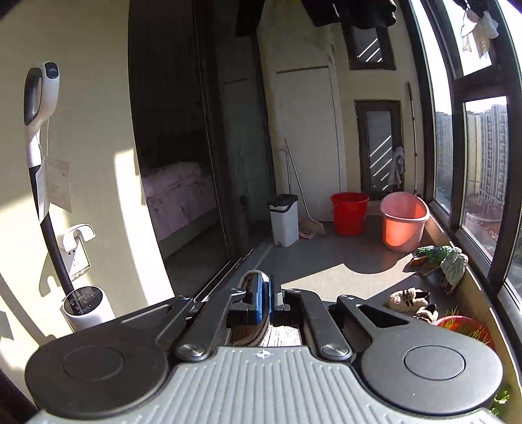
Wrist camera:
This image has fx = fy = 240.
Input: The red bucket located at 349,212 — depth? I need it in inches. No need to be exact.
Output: About 78 in from the camera.
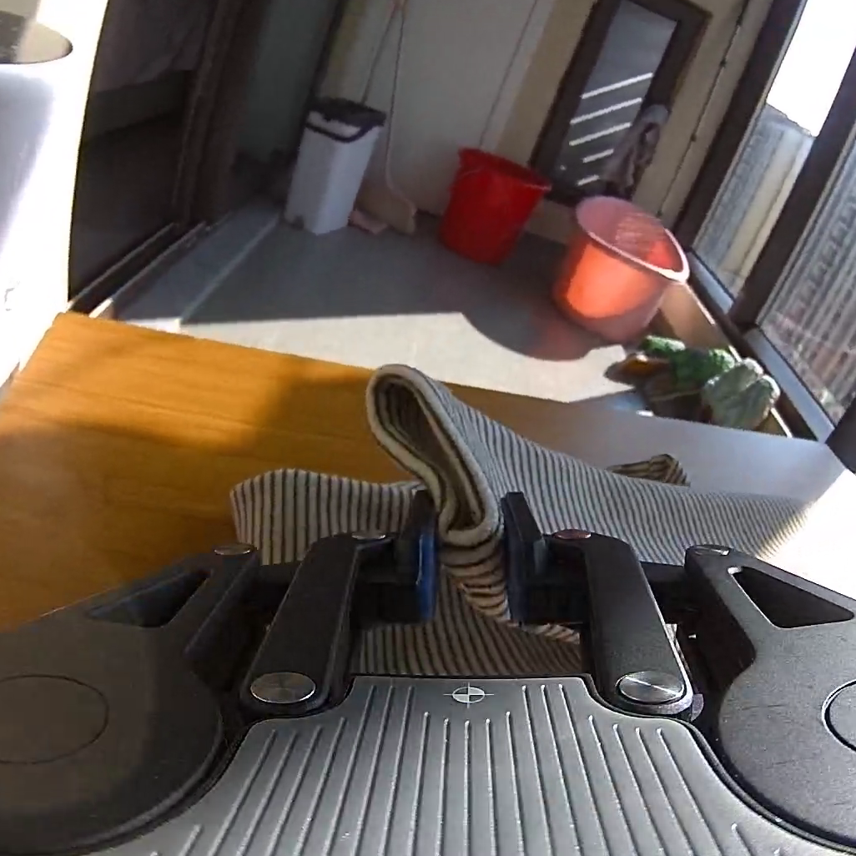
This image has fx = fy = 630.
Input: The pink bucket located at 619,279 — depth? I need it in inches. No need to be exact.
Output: About 75 in from the camera.
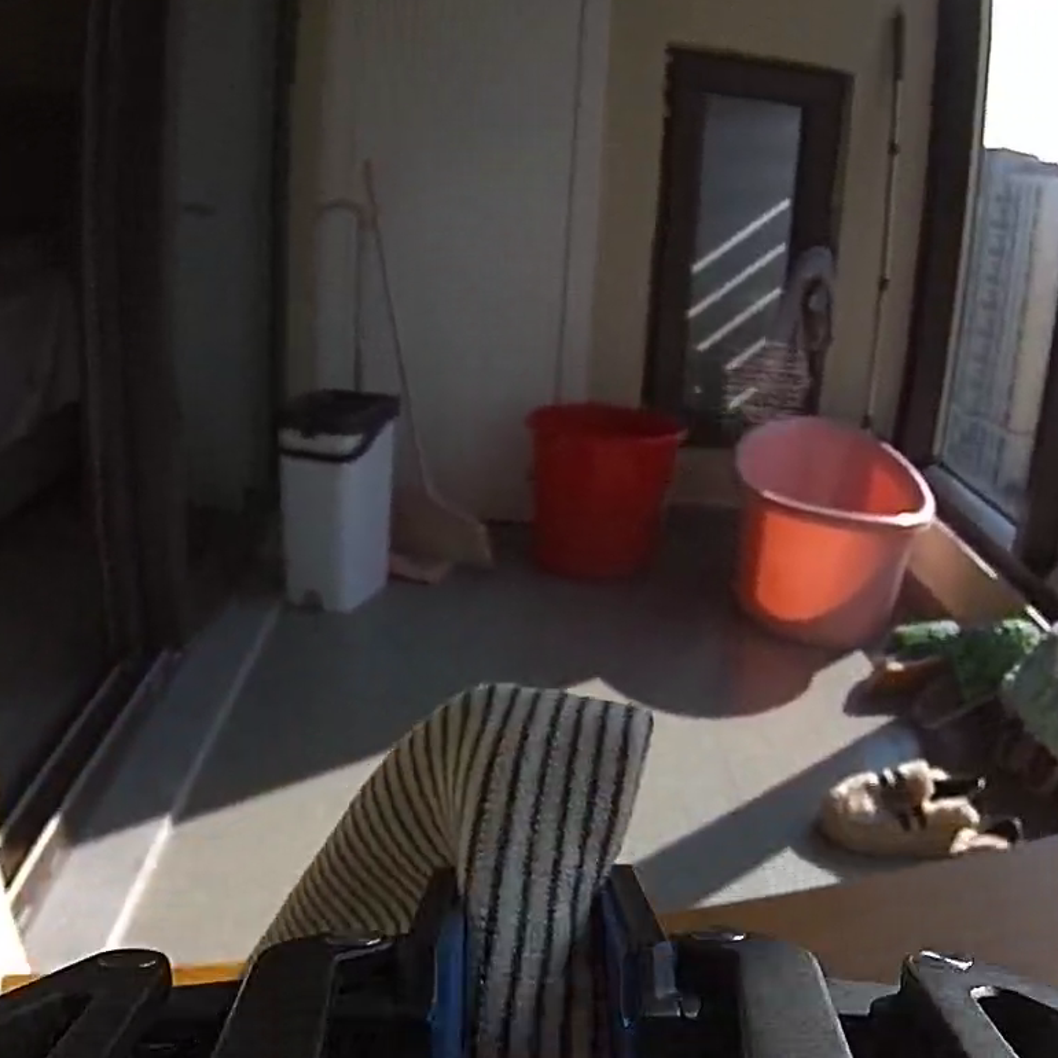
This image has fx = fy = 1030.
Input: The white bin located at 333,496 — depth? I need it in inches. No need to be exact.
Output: About 75 in from the camera.
